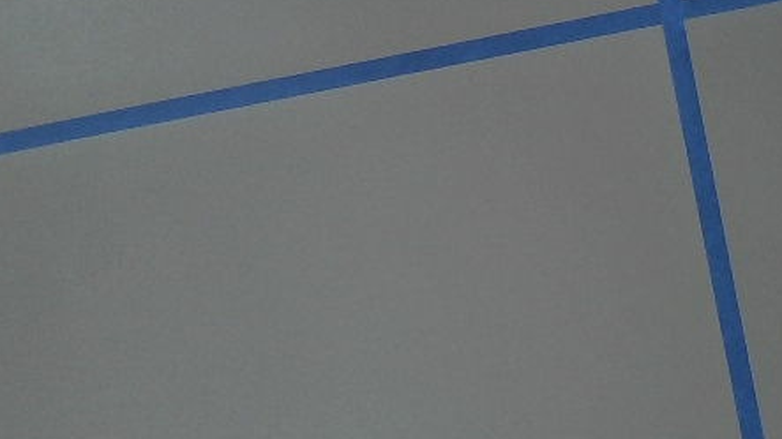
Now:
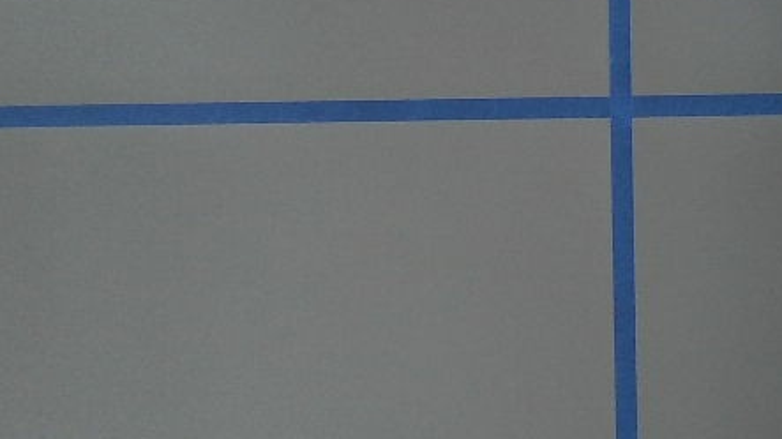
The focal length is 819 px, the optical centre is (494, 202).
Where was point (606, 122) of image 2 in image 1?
[659, 29]
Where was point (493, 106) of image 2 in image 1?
[544, 34]
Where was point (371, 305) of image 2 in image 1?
[459, 251]
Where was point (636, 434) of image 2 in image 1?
[742, 332]
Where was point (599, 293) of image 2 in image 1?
[681, 199]
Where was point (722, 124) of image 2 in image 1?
[775, 10]
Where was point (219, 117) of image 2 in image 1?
[279, 93]
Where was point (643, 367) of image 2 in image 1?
[738, 264]
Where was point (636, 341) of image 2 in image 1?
[726, 240]
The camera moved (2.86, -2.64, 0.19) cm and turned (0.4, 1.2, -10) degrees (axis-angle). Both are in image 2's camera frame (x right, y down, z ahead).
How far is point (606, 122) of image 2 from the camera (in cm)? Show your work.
In image 1: (659, 29)
Lens distortion: small
Corrected for the turn = (659, 29) rotated by (-0.4, -1.2, 10) degrees = (668, 65)
Shift in x = 668 - 606 = 62 px
Pixels from centre = 668 - 494 = 174 px
Depth = (focal length * move right - pixels from centre * move ahead) / shift = (819 * 2.86 - 174 * 0.19) / 62 = (2342.34 - 33.06) / 62 = 2309.28 / 62 = 37.2 cm
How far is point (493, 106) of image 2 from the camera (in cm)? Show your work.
In image 1: (544, 34)
Lens distortion: small
Corrected for the turn = (544, 34) rotated by (-0.4, -1.2, 10) degrees = (555, 50)
Shift in x = 555 - 493 = 62 px
Pixels from centre = 555 - 494 = 61 px
Depth = (focal length * move right - pixels from centre * move ahead) / shift = (819 * 2.86 - 61 * 0.19) / 62 = (2342.34 - 11.59) / 62 = 2330.75 / 62 = 37.6 cm
